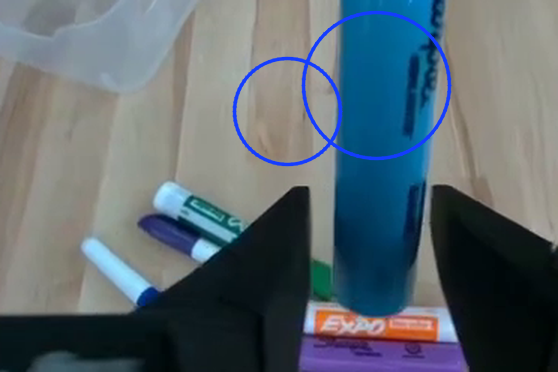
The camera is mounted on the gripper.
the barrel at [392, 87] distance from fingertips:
4 cm
